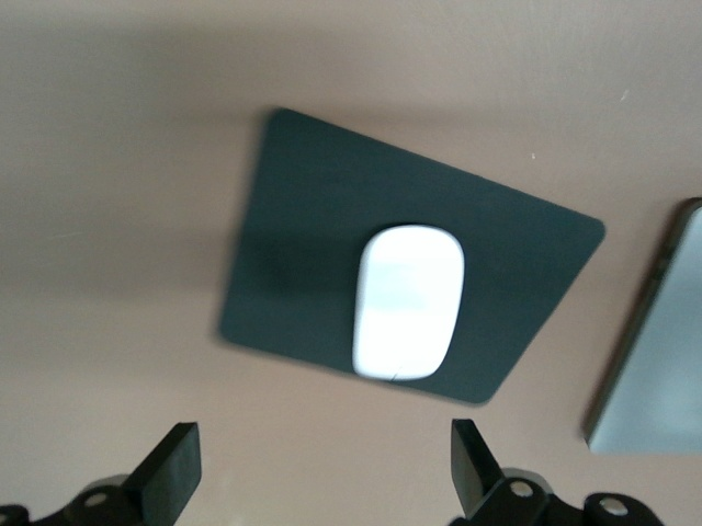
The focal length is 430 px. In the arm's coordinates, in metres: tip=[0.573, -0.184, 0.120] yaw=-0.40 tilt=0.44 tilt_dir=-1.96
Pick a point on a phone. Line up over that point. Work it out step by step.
Phone: at (647, 411)
Going straight down, the gripper lands at: (335, 266)
Offset right in the image ≈ 0.238 m
Offset up in the image ≈ -0.131 m
Image right, in the arm's axes = (cos(yaw), sin(yaw)) = (cos(-0.40), sin(-0.40)) = (0.921, -0.389)
Image up, in the arm's axes = (-sin(yaw), cos(yaw)) = (0.389, 0.921)
Move = offset right · image right + offset up · image up = 0.238 · (0.921, -0.389) + (-0.131) · (0.389, 0.921) = (0.168, -0.213) m
New position = tip + move = (0.573, -0.184) + (0.168, -0.213) = (0.741, -0.397) m
Length of the move = √(0.168² + (-0.213)²) = 0.271 m
Lined up to begin with (within 0.02 m)? 0.271 ≥ 0.02, so no
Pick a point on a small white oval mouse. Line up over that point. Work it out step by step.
Small white oval mouse: at (410, 273)
Going straight down, the gripper lands at: (335, 266)
Offset right in the image ≈ 0.046 m
Offset up in the image ≈ 0.002 m
Image right, in the arm's axes = (cos(yaw), sin(yaw)) = (cos(-0.40), sin(-0.40)) = (0.921, -0.389)
Image up, in the arm's axes = (-sin(yaw), cos(yaw)) = (0.389, 0.921)
Move = offset right · image right + offset up · image up = 0.046 · (0.921, -0.389) + 0.002 · (0.389, 0.921) = (0.043, -0.016) m
New position = tip + move = (0.573, -0.184) + (0.043, -0.016) = (0.616, -0.200) m
Length of the move = √(0.043² + (-0.016)²) = 0.046 m
Lined up to begin with (within 0.02 m)? 0.046 ≥ 0.02, so no
